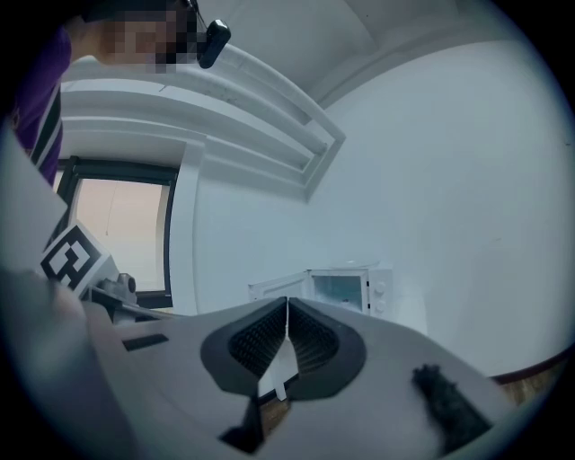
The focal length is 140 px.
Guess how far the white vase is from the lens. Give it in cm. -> White vase not visible
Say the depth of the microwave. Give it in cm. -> 81 centimeters
